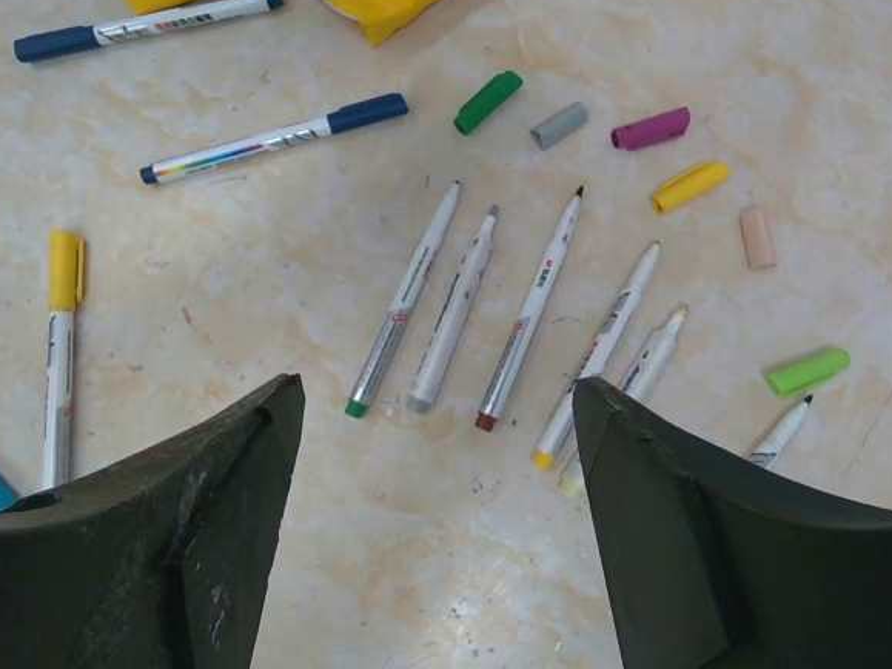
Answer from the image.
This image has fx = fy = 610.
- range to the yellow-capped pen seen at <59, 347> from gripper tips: 236 millimetres.
